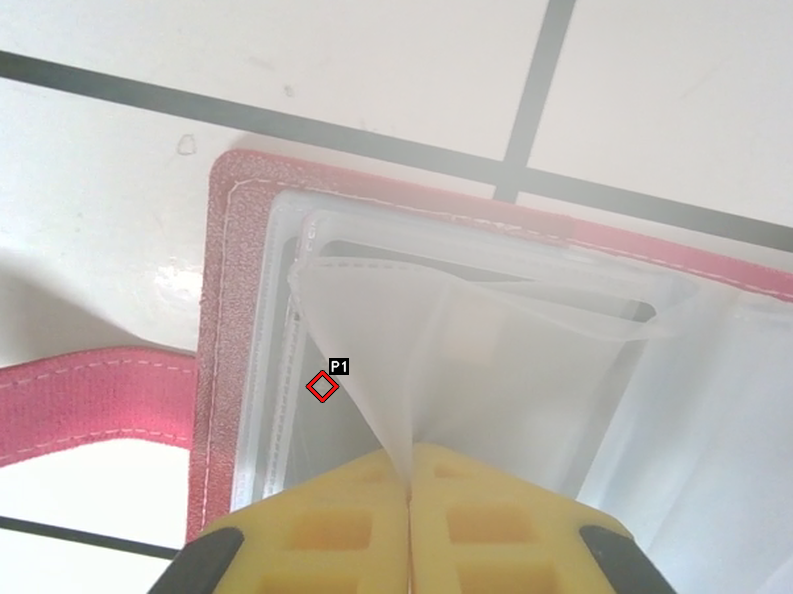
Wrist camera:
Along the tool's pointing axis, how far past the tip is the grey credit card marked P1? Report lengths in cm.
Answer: 0.7
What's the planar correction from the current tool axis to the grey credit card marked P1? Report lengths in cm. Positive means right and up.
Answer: [-1.5, +1.5]
